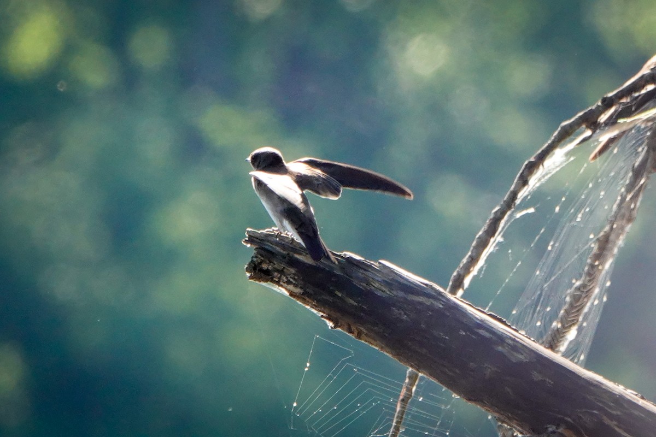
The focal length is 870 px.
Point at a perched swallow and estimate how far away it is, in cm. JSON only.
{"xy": [315, 180], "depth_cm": 76.6}
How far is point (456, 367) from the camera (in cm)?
62.7
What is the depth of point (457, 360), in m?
0.627
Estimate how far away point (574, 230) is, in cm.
83.1
